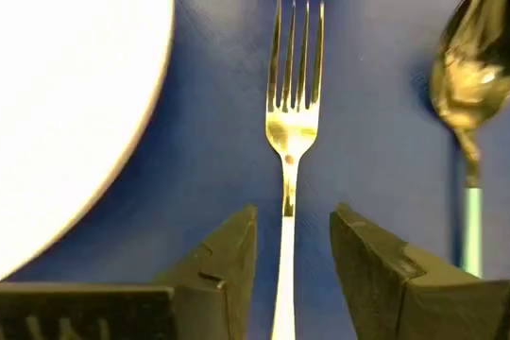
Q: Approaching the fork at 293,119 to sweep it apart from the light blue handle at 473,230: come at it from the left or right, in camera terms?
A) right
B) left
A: A) right
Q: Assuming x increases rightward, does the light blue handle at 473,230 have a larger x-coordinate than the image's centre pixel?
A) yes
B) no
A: A) yes
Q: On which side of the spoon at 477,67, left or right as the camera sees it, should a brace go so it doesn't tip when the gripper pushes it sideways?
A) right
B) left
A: A) right
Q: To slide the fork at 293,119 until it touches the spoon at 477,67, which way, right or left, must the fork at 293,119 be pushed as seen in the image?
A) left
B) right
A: B) right
